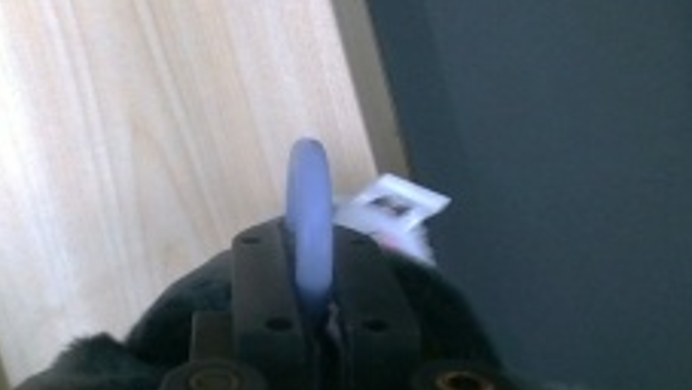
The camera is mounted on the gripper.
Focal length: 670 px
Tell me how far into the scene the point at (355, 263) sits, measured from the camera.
Maybe 3.8 inches.
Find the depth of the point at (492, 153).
Roughly 8.3 inches.
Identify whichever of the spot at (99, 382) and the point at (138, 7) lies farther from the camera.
The point at (138, 7) is deeper.
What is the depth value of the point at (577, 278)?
It's 8.4 inches away.
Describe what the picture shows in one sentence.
A black gripper holds a bluish-purple, rounded object near the edge of a pale wood-grain surface, with a small whitish item behind it and a dark area to the right.
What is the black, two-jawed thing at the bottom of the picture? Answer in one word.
Gripper
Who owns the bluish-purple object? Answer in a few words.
Can't tell from the photo.
